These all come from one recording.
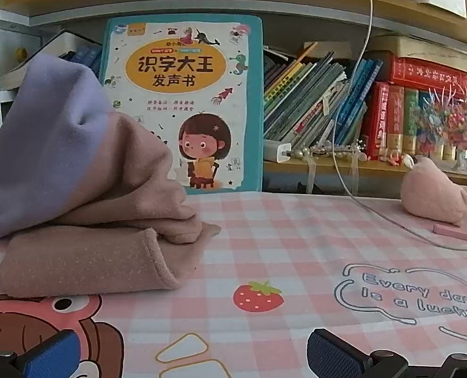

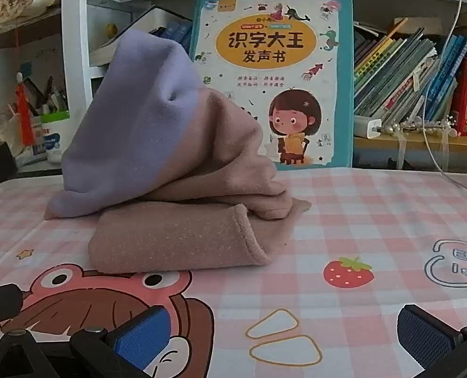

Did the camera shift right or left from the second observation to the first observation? right
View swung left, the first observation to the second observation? yes
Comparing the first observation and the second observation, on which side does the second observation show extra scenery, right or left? left
